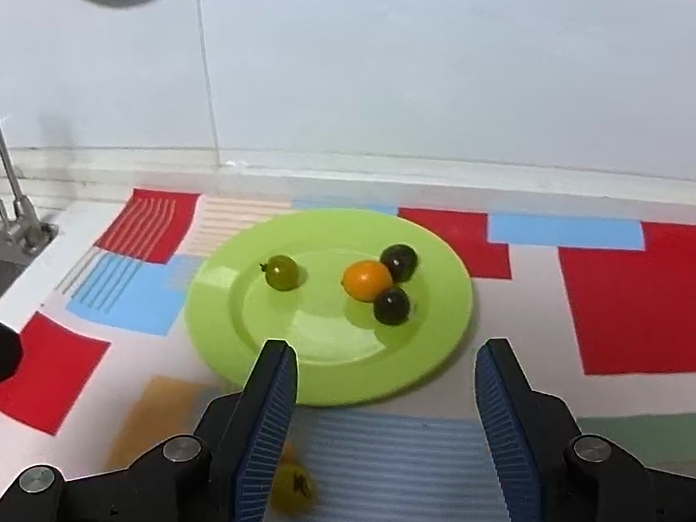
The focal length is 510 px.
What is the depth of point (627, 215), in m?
0.46
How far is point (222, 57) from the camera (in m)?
0.44
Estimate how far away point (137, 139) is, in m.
0.50
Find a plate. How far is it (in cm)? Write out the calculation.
Location: (231, 317)
Opposite edges: (183, 308), (473, 308)
Size in the image = 473 − 183 = 290 px
True size ≈ 21.8 cm
Depth = focal length × true size ÷ size in the image = 510 × 21.8 ÷ 290 = 38.3 cm
